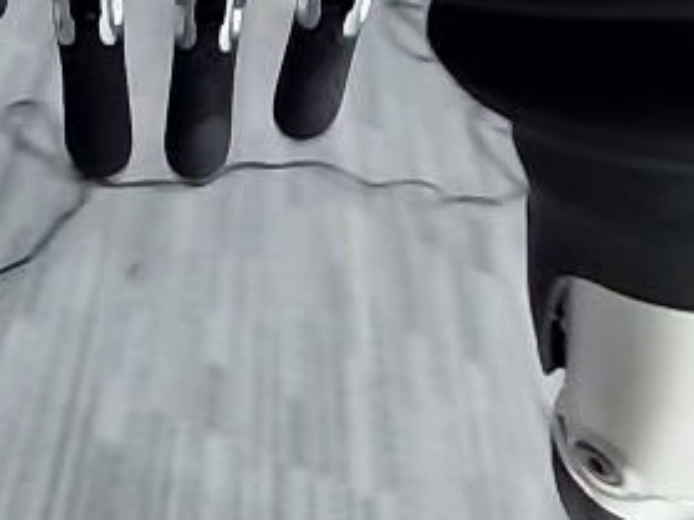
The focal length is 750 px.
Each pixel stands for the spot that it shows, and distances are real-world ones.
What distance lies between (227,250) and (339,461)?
26.3cm

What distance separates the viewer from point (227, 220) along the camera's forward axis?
0.92 metres

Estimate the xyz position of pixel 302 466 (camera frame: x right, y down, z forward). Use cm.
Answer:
(-4.9, 20.5, 80.3)

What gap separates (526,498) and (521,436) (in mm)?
81

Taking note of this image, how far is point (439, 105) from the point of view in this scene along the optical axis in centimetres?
133.1

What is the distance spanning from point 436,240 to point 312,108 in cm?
98.3

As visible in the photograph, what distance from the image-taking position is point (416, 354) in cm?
98.5

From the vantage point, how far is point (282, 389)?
837 mm

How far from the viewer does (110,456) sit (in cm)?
69.6

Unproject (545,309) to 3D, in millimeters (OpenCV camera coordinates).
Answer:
(30, 7, 124)

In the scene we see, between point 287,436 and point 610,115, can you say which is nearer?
point 610,115

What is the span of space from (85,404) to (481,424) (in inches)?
19.38

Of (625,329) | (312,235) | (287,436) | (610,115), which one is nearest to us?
(610,115)

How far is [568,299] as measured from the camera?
115 mm

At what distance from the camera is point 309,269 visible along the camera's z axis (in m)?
0.96

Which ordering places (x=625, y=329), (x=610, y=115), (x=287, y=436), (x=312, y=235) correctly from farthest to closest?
(x=312, y=235) → (x=287, y=436) → (x=625, y=329) → (x=610, y=115)

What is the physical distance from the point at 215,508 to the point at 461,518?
0.947ft

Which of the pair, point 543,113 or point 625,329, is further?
point 625,329

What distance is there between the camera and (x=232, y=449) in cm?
76.9

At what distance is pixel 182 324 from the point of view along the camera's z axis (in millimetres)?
807

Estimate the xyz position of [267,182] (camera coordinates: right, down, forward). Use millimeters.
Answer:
(-107, -103, 995)

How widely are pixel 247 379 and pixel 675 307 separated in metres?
0.75
